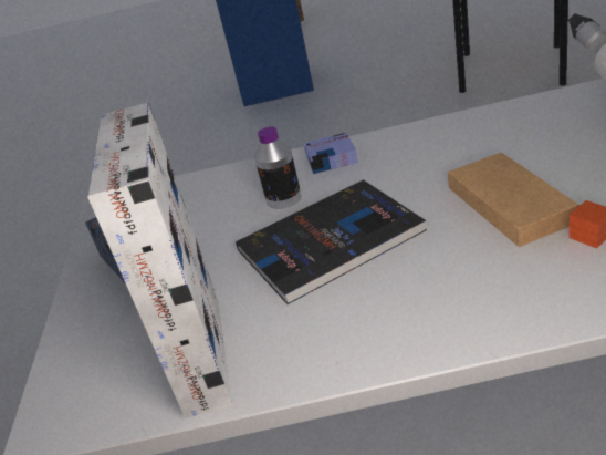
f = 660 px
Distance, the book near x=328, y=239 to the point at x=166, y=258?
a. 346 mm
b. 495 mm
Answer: a
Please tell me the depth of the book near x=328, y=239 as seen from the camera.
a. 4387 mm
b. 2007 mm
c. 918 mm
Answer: c
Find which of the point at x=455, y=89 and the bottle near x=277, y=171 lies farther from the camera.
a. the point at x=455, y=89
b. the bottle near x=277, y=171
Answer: a
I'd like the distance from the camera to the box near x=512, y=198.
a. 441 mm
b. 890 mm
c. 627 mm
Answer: b
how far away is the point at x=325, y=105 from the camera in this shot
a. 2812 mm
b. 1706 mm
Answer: a
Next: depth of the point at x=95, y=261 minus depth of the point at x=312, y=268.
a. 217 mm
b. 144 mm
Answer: b
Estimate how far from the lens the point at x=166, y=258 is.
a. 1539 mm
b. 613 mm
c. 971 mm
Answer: b
